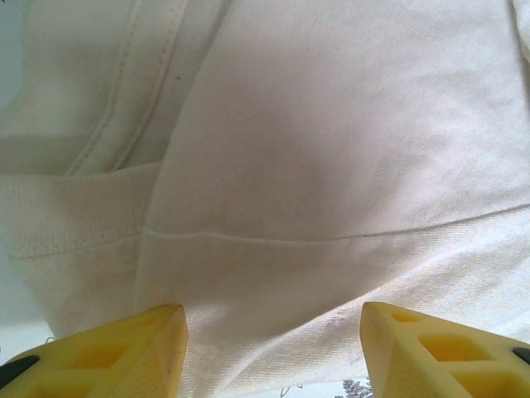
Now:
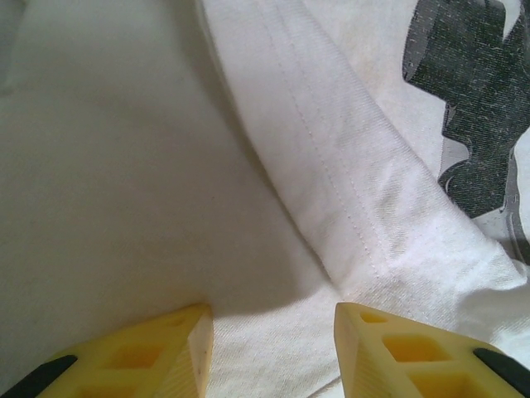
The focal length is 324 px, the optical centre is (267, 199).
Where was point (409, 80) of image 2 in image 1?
out of view
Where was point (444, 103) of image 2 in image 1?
out of view
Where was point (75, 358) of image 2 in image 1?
on the gripper
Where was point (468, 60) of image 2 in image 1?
out of view
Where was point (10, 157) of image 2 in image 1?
out of view
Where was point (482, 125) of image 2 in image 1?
out of view
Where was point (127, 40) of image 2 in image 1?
out of view
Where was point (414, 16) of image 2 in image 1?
out of view
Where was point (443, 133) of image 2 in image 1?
out of view
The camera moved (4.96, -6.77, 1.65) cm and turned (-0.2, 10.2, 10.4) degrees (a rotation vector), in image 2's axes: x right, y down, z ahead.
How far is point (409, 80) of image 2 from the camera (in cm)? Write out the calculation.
Same point in image 1: out of view, so can't triangulate
Depth by eye ≈ 10.9 cm
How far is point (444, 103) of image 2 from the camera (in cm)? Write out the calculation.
Same point in image 1: out of view, so can't triangulate
Depth by eye ≈ 11.6 cm
